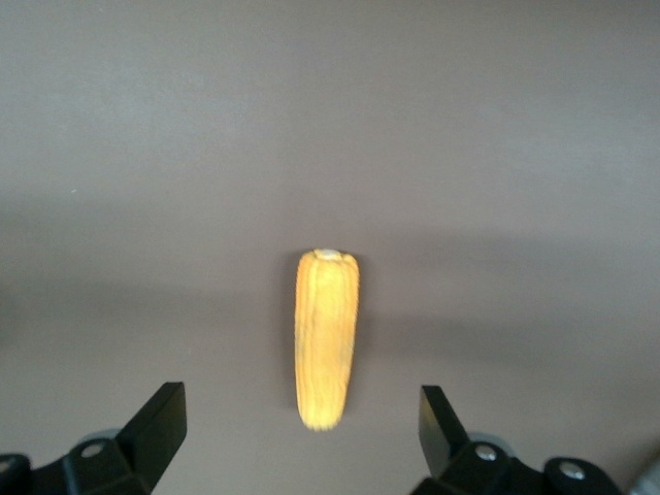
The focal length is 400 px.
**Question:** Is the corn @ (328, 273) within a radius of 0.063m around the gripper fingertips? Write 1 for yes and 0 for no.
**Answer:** 0

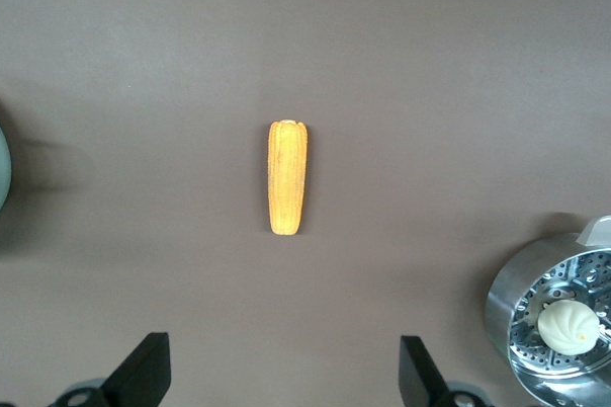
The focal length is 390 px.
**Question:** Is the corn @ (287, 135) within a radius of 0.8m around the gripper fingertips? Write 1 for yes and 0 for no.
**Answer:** 1

